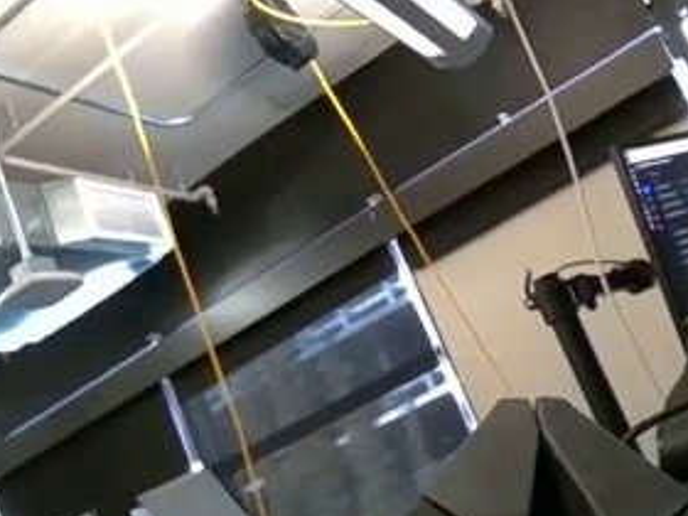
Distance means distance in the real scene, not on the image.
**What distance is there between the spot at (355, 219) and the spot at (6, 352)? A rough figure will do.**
~202 centimetres.

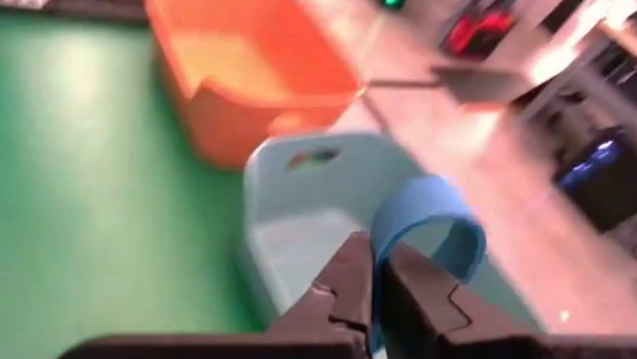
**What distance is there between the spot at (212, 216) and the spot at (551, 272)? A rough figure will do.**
~199 centimetres.

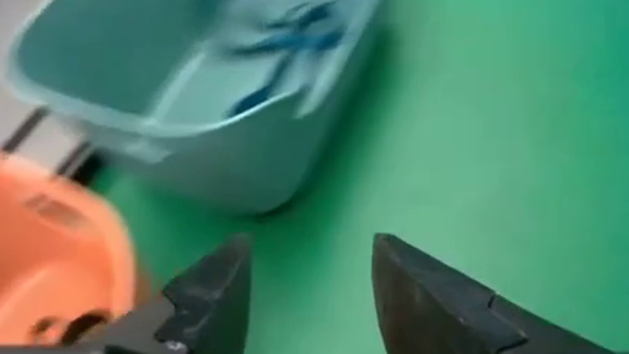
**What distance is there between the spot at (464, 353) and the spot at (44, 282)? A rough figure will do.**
~32 centimetres.

